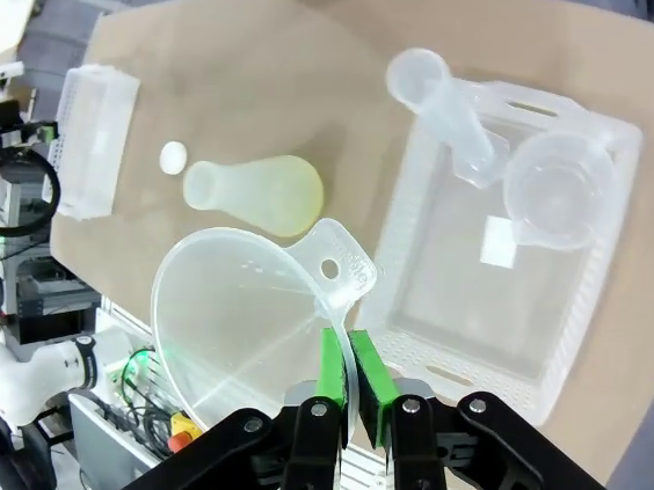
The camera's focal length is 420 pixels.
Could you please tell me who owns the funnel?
The photo can't show that.
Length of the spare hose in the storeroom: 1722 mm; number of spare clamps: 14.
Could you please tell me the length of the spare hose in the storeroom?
1722 mm.
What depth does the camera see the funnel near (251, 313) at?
18.7 centimeters
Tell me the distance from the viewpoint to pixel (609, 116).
36.0 centimeters
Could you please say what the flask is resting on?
A brown tabletop.
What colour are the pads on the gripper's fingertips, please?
The pads on the gripper's fingertips are green.
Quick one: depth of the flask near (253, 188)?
42.6 centimeters
